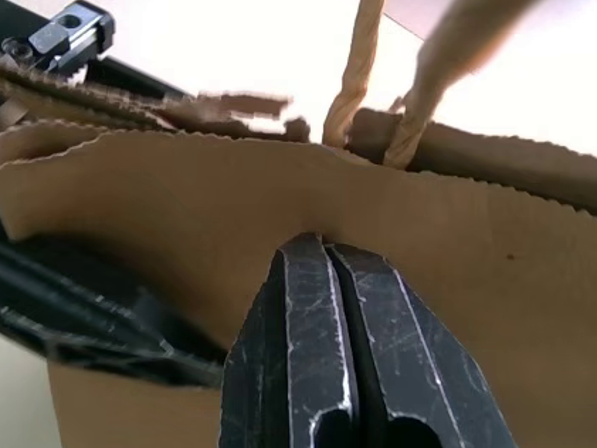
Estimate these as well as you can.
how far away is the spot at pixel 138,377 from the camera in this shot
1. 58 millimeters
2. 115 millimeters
2. 115 millimeters

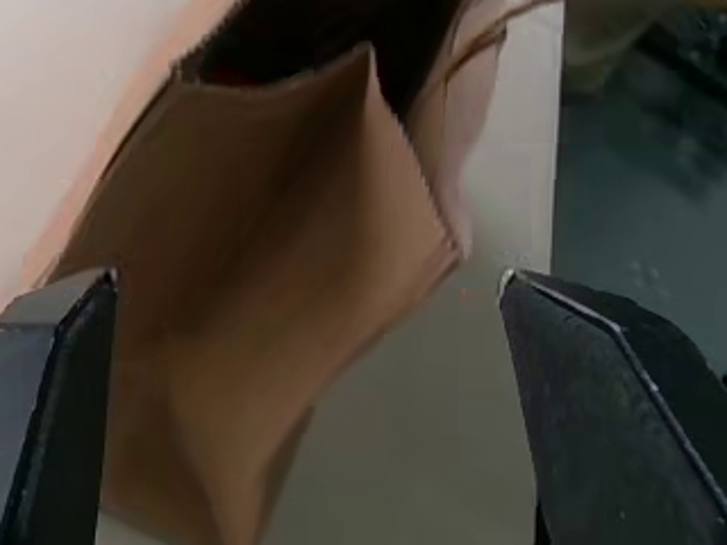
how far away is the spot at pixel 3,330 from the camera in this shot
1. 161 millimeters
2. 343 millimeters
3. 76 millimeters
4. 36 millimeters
3. 76 millimeters

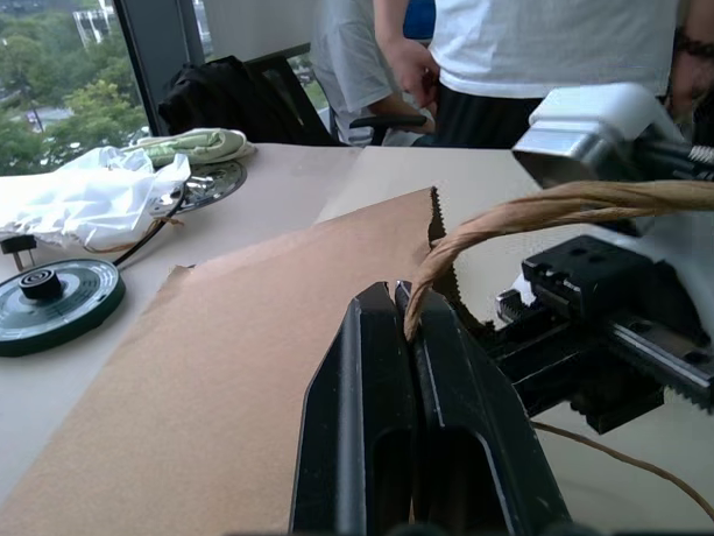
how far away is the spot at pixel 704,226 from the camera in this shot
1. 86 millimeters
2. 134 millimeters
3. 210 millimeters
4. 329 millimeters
2. 134 millimeters

